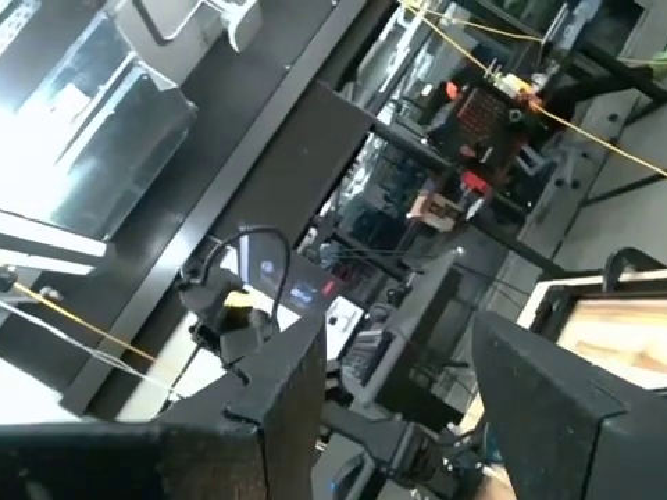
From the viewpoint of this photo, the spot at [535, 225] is 3.50 metres away.
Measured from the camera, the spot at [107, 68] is 2.81 metres away.
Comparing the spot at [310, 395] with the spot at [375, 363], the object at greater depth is the spot at [375, 363].
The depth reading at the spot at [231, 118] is 3.56 metres.
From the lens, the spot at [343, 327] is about 3.29 metres away.
